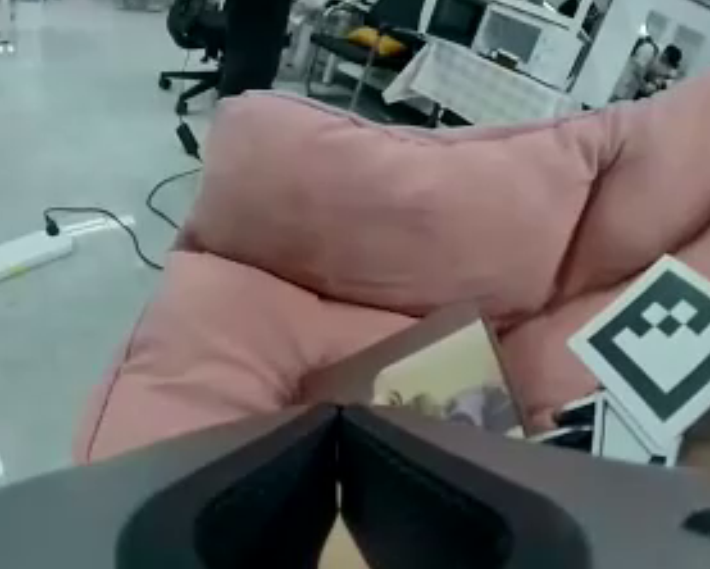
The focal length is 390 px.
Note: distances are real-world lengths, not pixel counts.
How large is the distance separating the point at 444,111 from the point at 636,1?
66.39 inches

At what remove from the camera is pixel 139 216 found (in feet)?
3.40

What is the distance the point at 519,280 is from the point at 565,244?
67 millimetres

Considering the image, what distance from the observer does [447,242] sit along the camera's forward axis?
360 millimetres

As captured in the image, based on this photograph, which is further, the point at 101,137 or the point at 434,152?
the point at 101,137

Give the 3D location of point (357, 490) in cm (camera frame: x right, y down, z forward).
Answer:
(0.1, 5.9, 10.6)

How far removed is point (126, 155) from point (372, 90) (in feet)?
5.16

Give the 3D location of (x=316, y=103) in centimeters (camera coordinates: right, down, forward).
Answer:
(-3.5, -16.9, 33.6)

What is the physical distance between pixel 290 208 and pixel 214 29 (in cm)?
157.5

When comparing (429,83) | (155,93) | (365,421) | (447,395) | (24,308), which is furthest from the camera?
(155,93)

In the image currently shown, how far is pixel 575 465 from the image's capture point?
7.5 centimetres

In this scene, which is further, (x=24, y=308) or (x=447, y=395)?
(x=24, y=308)

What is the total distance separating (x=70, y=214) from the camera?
3.070 feet

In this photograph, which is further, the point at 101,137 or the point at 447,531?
the point at 101,137

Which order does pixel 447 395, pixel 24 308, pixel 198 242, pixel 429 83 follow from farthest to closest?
pixel 429 83
pixel 24 308
pixel 198 242
pixel 447 395

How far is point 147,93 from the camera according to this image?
1.66 metres

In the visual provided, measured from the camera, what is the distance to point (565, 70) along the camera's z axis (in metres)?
1.40

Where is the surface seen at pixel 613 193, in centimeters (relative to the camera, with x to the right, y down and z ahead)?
(28.1, -8.9, 37.2)

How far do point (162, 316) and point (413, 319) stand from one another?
243mm

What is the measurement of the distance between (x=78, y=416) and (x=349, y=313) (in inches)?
23.08

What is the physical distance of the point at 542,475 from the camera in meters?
0.07

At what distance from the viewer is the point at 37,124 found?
1174 mm

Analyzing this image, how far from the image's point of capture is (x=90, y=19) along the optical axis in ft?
8.02
